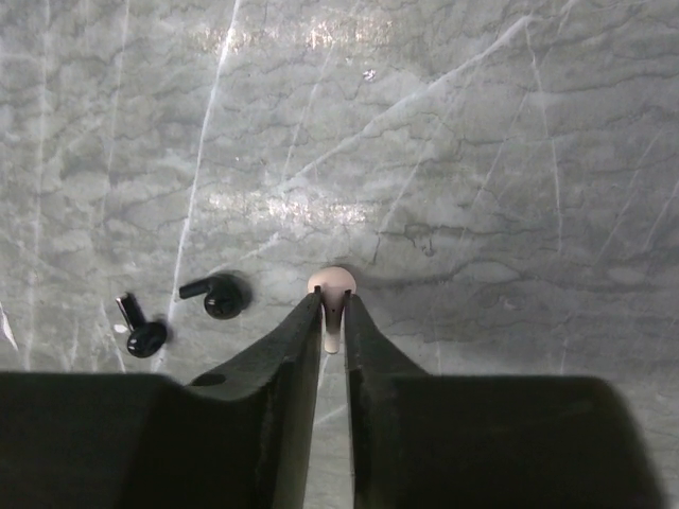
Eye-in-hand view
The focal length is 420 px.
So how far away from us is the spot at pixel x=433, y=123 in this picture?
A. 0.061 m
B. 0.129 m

B. 0.129 m

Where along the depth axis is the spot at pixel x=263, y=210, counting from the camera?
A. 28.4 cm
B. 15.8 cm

B. 15.8 cm

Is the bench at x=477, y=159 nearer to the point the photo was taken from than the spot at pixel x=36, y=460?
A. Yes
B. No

B. No

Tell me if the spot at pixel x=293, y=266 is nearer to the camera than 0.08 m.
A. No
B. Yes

A. No

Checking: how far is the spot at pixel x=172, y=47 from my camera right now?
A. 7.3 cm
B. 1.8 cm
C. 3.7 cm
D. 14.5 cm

D. 14.5 cm

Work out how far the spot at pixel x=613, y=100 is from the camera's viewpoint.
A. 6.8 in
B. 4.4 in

B. 4.4 in

